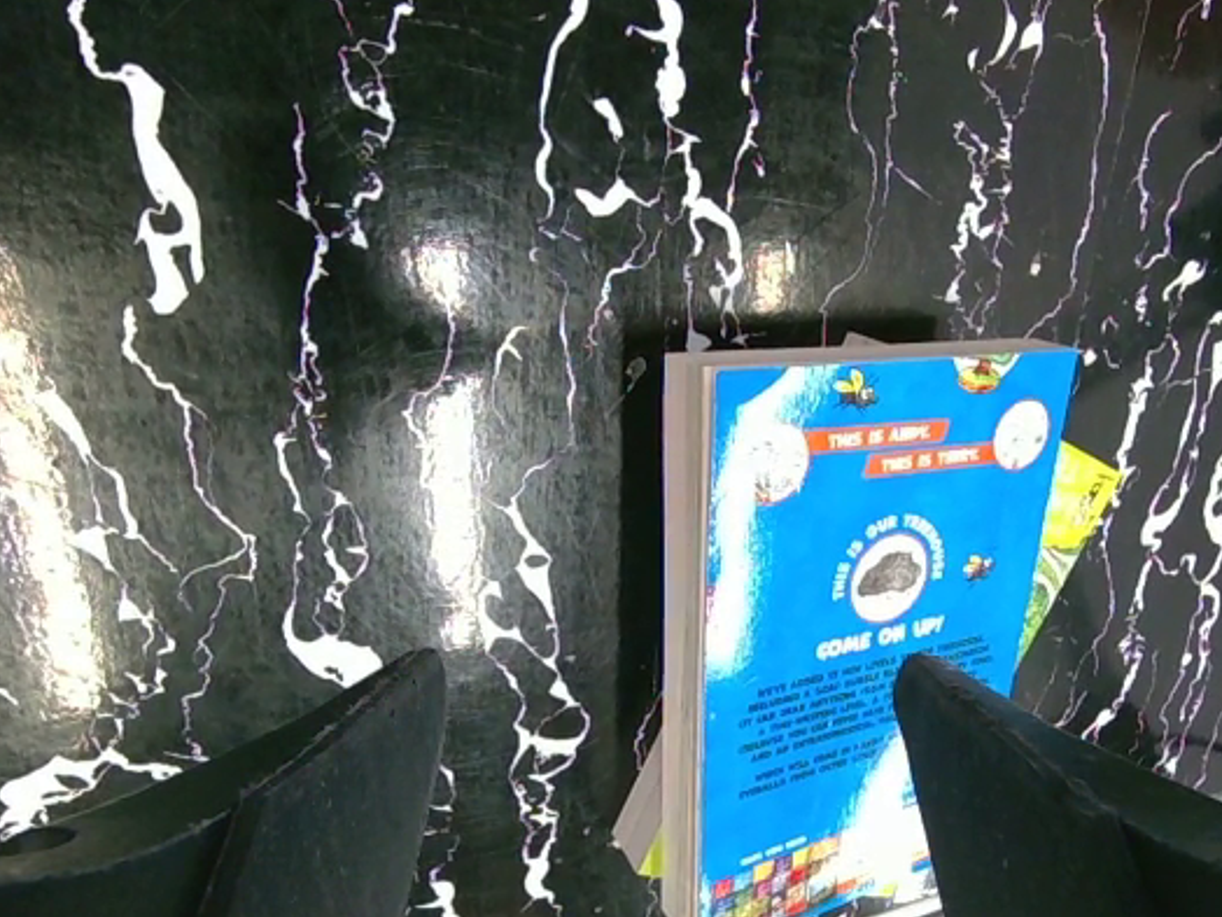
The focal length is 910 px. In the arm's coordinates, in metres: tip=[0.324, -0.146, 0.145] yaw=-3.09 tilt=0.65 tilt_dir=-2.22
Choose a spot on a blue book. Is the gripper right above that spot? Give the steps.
Blue book: pixel (857, 491)
Spot straight below the gripper: (477, 460)
Offset right in the picture ≈ 0.099 m
Offset up in the picture ≈ -0.009 m
Picture right, in the arm's axes = (cos(yaw), sin(yaw)) = (cos(-3.09), sin(-3.09)) = (-0.999, -0.052)
Picture up, in the arm's axes = (-sin(yaw), cos(yaw)) = (0.052, -0.999)
Move = offset right × picture right + offset up × picture up = 0.099 × (-0.999, -0.052) + (-0.009) × (0.052, -0.999) = (-0.099, 0.004) m
New position = tip + move = (0.324, -0.146) + (-0.099, 0.004) = (0.225, -0.142) m
Length of the move = √((-0.099)² + 0.004²) = 0.099 m
Lined up (within 0.02 m)? 0.099 ≥ 0.02, so no
